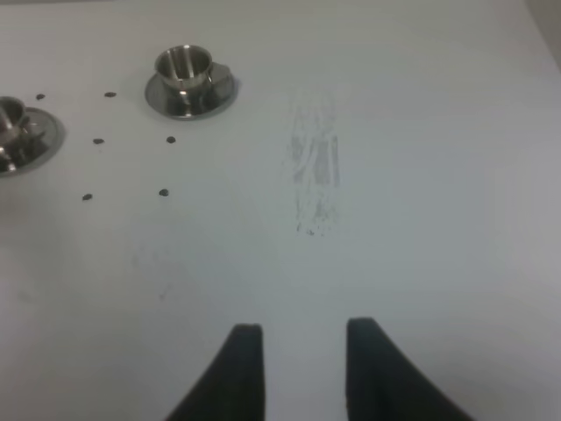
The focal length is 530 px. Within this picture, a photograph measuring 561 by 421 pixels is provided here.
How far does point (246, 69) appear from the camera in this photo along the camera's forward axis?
1.945ft

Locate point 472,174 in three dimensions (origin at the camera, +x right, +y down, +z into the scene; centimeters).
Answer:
(17.3, -3.6, 47.4)

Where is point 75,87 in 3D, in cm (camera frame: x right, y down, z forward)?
(-22.3, -13.9, 58.5)

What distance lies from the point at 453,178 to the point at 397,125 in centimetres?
8.3

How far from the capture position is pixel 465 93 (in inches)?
21.59

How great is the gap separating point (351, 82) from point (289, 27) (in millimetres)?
130

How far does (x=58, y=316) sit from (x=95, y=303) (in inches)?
1.10

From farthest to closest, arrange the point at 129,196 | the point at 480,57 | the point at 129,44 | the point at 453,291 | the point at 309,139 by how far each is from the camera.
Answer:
1. the point at 129,44
2. the point at 480,57
3. the point at 309,139
4. the point at 129,196
5. the point at 453,291

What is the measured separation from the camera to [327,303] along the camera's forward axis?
39.4 cm

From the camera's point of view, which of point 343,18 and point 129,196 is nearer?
point 129,196

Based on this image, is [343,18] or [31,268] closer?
[31,268]

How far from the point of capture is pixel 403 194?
0.461 metres

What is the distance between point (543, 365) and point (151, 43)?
0.618 meters

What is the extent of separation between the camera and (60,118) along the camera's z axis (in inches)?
21.64

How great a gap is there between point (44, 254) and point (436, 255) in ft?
1.043

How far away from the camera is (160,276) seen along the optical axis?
0.418 metres

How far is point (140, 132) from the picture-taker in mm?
532

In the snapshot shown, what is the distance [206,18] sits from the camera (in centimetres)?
66.7

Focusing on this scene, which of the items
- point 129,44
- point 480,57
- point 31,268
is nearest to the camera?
point 31,268

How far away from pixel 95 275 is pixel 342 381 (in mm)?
209

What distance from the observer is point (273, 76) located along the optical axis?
0.582 metres

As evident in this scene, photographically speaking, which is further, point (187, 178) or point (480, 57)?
point (480, 57)

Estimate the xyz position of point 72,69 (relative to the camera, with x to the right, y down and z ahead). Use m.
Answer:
(-0.235, -0.164, 0.606)
